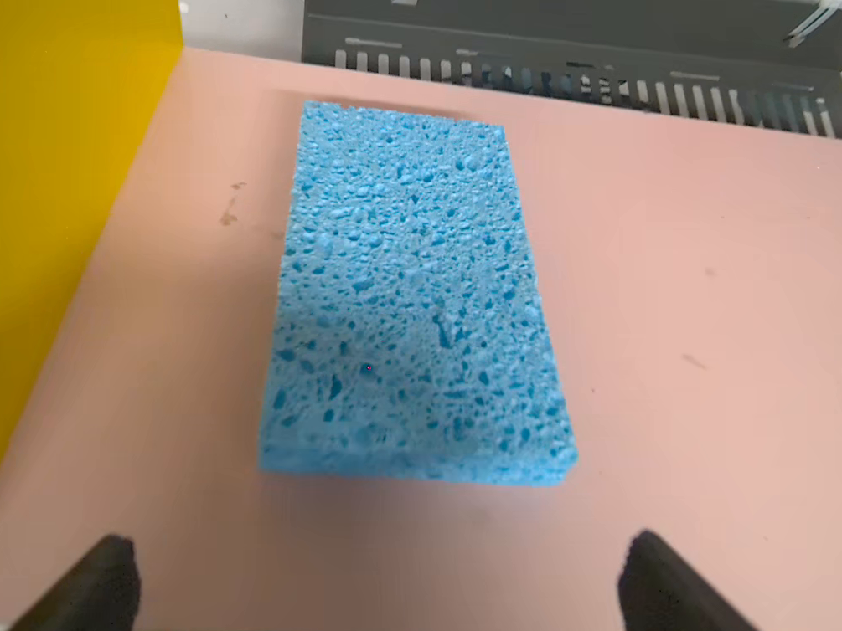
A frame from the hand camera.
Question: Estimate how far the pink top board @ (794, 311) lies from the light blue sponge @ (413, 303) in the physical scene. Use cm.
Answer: 14.1

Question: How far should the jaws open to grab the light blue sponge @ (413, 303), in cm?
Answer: 7.3

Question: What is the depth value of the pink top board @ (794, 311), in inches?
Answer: 7.7

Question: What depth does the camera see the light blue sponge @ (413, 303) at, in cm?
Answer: 15.4

